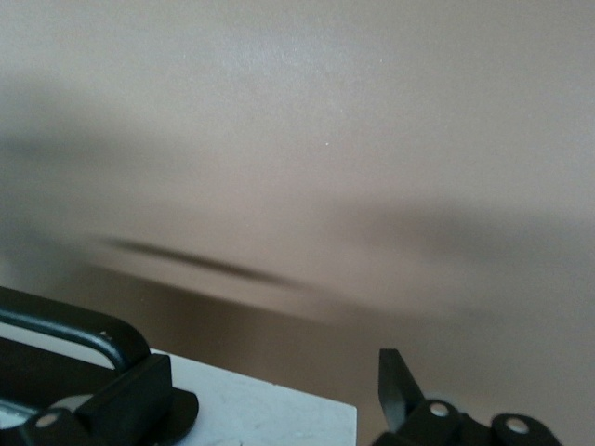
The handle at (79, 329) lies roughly 8 cm from the fingertips.
